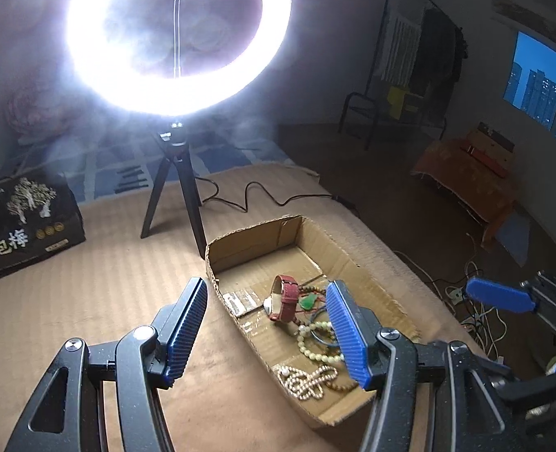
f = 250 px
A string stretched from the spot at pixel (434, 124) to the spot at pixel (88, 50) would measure 123 inches.
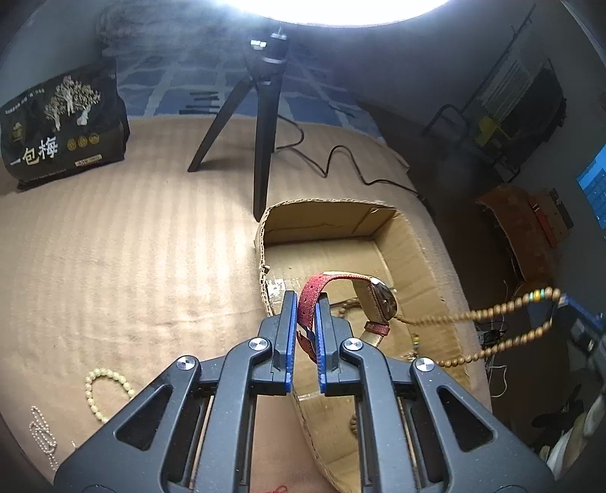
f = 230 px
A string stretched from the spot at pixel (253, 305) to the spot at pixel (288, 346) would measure 6 inches.
